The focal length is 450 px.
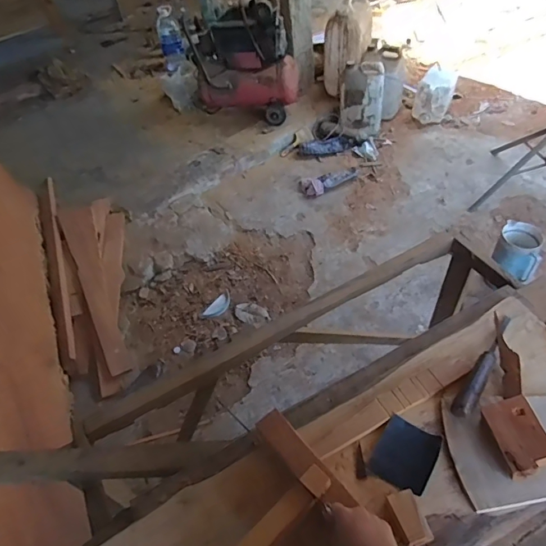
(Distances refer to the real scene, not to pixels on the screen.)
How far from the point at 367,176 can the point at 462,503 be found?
1856 mm

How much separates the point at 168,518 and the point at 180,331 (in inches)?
44.88

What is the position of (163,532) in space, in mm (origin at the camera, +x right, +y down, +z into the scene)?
(-154, 367, 625)

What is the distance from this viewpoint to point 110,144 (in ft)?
8.124

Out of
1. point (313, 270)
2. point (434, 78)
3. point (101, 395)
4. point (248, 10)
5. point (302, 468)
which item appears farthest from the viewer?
point (434, 78)

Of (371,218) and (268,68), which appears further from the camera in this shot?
(268,68)

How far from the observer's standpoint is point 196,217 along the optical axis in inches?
83.78

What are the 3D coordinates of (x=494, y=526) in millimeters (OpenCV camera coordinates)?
(299, 342, 578)

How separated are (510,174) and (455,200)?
30.9 centimetres

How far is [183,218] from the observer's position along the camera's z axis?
6.937ft

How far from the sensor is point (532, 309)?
0.816 m

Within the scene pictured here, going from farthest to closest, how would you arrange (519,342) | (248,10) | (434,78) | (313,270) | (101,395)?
(434,78), (248,10), (313,270), (101,395), (519,342)

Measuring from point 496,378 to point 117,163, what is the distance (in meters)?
2.151

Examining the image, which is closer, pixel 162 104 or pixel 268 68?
pixel 268 68

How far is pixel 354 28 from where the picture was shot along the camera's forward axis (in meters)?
2.330

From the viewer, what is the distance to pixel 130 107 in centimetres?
267.9

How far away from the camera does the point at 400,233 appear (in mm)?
1969

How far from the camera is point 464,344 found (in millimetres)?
764

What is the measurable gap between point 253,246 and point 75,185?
892 millimetres

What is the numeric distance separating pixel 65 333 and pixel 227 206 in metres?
0.933

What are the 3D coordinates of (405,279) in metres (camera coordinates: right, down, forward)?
(0.529, 0.026, 1.757)

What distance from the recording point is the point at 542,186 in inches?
81.31

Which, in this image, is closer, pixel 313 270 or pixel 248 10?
pixel 313 270
